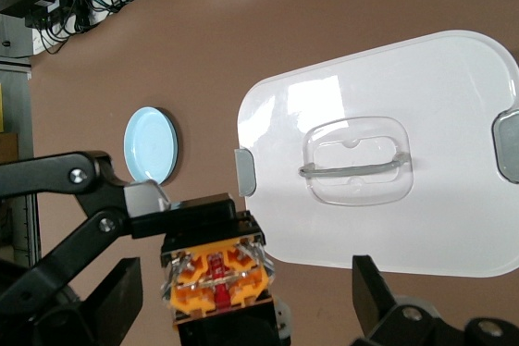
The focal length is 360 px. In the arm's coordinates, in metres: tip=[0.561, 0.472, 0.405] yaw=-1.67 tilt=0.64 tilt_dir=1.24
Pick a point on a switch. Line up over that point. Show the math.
Switch: at (216, 276)
Spot straight below the gripper: (402, 192)
Error right in the picture ≈ 0.022 m (measured in the arm's xy plane; from this camera angle, the point appears left of the landing spot)
Error up in the picture ≈ 0.012 m (measured in the arm's xy plane; from this camera angle, the point appears below the landing spot)
Picture right, in the arm's axes = (cos(yaw), sin(yaw)) = (cos(-1.67), sin(-1.67)) = (-0.099, -0.995)
Picture up, in the arm's axes = (-sin(yaw), cos(yaw)) = (0.995, -0.099)
Move = error right · picture right + error up · picture up = 0.022 · (-0.099, -0.995) + 0.012 · (0.995, -0.099) = (0.010, -0.023) m
New position = tip + move = (0.561, 0.472) + (0.010, -0.023) = (0.571, 0.449) m
Length of the move = √(0.010² + (-0.023)²) = 0.025 m
Lined up before moving (within 0.02 m)? 0.025 ≥ 0.02, so no
